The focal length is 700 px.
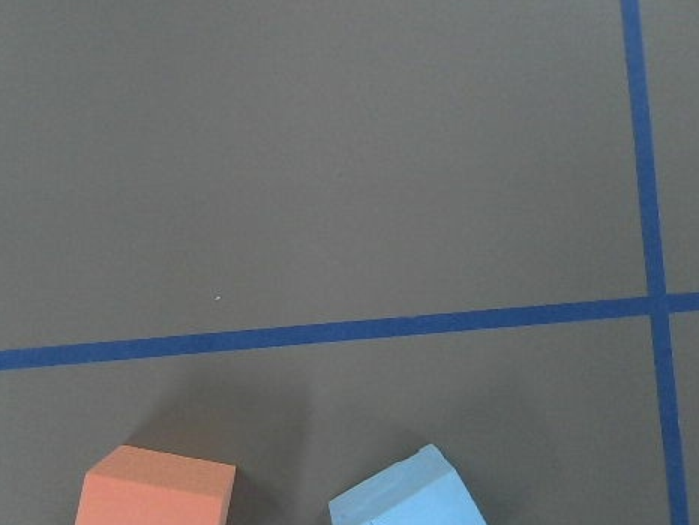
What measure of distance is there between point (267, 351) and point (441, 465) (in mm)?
105

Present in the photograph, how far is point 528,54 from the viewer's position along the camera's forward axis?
37.7 cm

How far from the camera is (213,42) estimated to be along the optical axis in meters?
0.36

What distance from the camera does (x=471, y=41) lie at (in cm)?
37.5

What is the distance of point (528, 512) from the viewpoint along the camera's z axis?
0.36 metres

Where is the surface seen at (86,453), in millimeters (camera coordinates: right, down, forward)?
(-134, 98, 349)

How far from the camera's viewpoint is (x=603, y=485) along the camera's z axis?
0.37 metres

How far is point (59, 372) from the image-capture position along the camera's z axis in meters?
0.35

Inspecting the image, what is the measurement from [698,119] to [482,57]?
0.12 meters

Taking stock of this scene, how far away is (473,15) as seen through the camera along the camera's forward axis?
1.234 feet

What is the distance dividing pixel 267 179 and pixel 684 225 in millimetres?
224

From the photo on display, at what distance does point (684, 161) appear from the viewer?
1.249 feet

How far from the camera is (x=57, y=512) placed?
347mm

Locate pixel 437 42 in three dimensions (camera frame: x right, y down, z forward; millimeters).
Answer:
(46, -117, 374)

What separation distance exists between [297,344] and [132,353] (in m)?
0.09

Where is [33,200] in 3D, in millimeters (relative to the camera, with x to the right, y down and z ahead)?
(-162, -32, 354)

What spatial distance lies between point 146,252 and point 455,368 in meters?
0.17

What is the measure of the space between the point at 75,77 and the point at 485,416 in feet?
0.91
